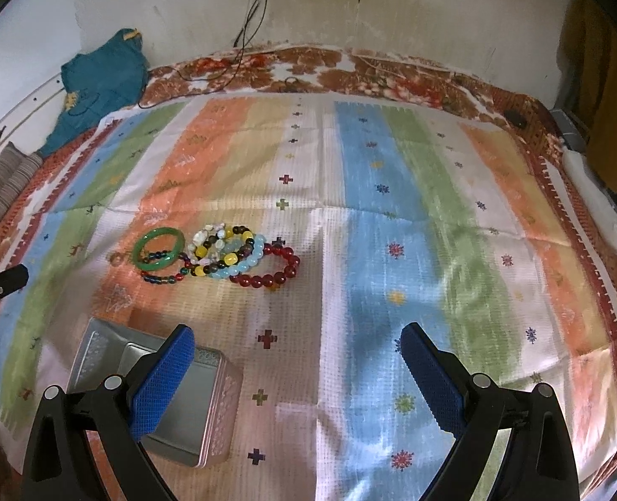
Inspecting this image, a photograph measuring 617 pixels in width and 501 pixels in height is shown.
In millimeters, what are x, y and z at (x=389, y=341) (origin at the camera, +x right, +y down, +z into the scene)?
(81, 89, 237)

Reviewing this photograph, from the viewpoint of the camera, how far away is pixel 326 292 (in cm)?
26.4

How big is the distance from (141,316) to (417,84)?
87.6 cm

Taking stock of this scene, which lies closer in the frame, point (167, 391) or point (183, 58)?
point (167, 391)

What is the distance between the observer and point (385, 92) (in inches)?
24.30

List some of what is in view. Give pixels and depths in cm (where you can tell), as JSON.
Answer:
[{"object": "striped colourful cloth", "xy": [387, 243], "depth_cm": 30.4}, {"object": "open silver metal tin box", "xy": [201, 408]}, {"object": "dark red bead bracelet", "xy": [270, 268]}, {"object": "green jade-like bangle", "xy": [158, 249]}]

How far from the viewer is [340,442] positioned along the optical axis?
0.172 m

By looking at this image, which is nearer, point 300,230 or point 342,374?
point 342,374

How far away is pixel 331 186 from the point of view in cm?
36.1

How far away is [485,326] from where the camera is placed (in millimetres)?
245

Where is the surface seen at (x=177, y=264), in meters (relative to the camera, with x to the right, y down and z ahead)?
(-0.160, 0.016, 0.288)

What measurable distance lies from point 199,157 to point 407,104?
1.791 ft

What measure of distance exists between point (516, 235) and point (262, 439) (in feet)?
1.506

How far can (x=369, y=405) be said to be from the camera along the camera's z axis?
19.9 cm

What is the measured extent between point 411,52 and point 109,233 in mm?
1023

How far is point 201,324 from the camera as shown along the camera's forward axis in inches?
9.64

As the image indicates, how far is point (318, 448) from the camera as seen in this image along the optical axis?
0.166 metres
